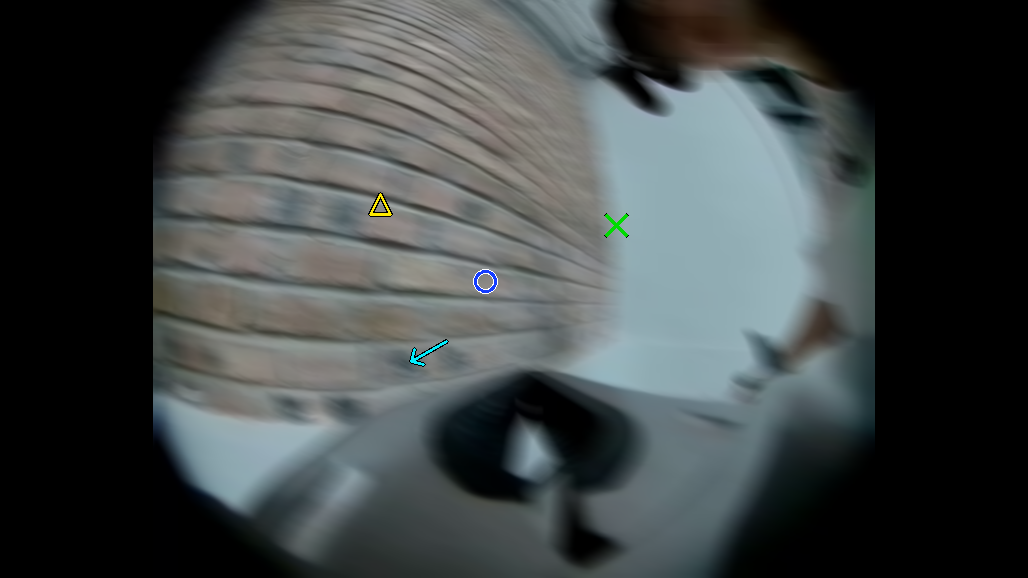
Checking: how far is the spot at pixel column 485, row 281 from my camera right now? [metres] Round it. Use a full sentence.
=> The distance from the camera to the spot at pixel column 485, row 281 is 0.27 m.
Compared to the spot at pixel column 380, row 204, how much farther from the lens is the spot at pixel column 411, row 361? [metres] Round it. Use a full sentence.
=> The depth offset of the spot at pixel column 411, row 361 relative to the spot at pixel column 380, row 204 is 0.03 m.
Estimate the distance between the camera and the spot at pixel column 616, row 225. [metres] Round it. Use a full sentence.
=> The estimated depth of the spot at pixel column 616, row 225 from the camera is 0.78 m.
